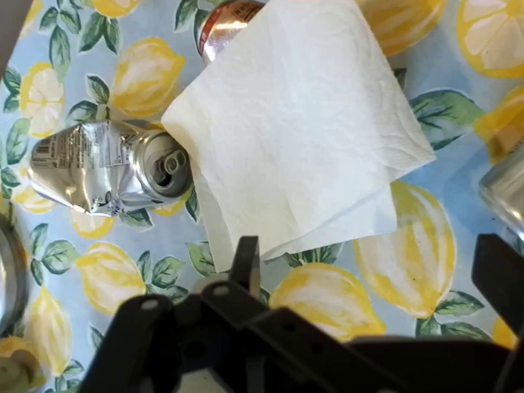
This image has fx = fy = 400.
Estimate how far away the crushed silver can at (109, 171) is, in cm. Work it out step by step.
Real size: about 8.1 cm
Endpoints: (104, 121), (114, 215)
Apparent size = sqrt((114 - 104)^2 + (215 - 121)^2) = 95 px
Distance = focal length * real size / apparent size = 400 * 8.1 / 95 = 34.1 cm
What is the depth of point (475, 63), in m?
0.24
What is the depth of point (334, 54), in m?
0.21
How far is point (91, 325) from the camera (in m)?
0.41
